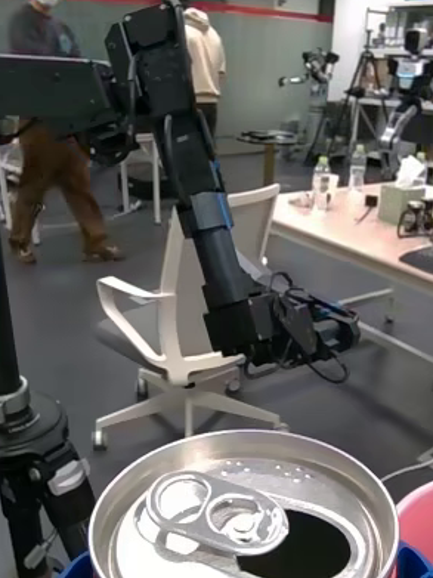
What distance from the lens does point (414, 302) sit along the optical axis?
3.477m

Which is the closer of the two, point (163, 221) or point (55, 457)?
point (55, 457)

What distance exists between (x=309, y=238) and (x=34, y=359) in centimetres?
147.5

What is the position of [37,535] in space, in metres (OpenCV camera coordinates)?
(-0.183, 0.252, 0.578)

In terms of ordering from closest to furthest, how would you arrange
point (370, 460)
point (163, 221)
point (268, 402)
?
point (370, 460)
point (268, 402)
point (163, 221)

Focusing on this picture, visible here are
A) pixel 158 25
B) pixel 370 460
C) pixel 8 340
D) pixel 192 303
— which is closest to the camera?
pixel 158 25

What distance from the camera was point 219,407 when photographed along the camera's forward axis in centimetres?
209.8

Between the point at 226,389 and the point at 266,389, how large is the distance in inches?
7.16

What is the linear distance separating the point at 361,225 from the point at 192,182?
172.6 cm

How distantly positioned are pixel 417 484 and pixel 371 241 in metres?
0.846

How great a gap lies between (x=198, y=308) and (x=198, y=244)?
1.338 m

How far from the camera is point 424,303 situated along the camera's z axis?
11.398 ft

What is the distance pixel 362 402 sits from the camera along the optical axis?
7.877ft

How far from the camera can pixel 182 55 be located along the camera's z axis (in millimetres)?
449

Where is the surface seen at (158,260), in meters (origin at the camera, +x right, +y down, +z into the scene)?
(-0.398, -0.186, 4.153)

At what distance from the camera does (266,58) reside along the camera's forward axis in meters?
7.630

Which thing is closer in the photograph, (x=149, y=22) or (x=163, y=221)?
(x=149, y=22)

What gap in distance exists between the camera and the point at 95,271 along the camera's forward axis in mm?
3962

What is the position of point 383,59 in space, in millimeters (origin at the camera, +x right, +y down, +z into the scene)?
(1932, -2619, 6902)

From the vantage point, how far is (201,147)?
456 millimetres

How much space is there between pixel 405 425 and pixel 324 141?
224.81 inches

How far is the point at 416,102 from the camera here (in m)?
5.248

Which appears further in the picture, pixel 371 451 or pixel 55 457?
pixel 371 451
